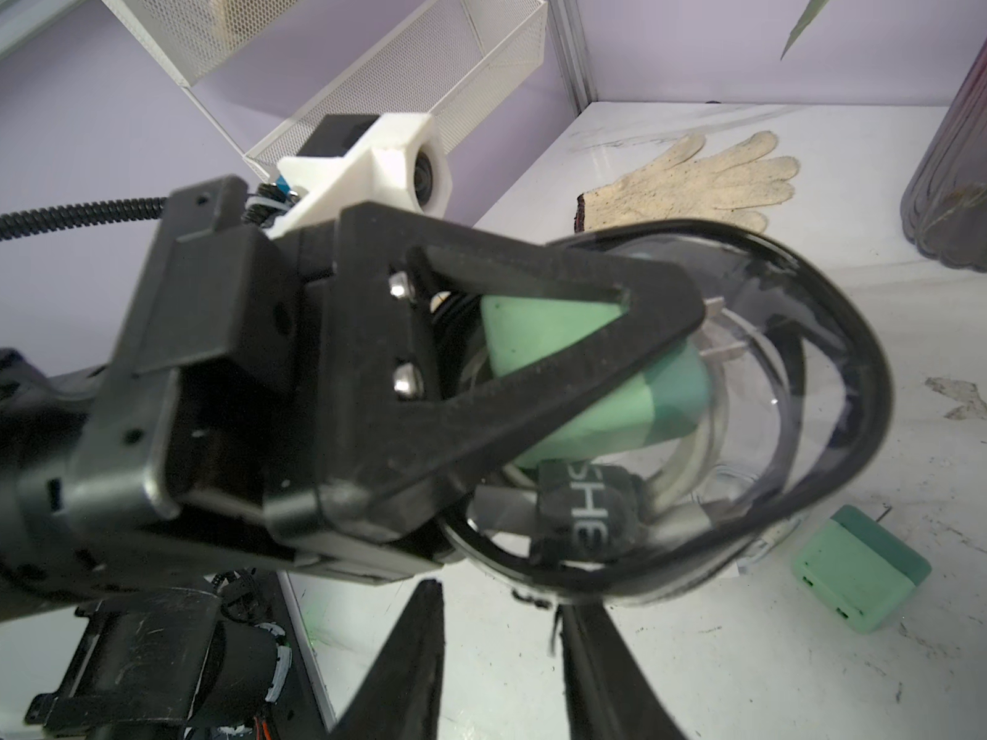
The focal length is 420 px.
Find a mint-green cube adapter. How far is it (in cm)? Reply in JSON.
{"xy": [856, 566], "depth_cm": 21.6}
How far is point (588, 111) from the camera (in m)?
0.658
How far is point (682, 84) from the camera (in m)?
0.569
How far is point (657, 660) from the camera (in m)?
0.251
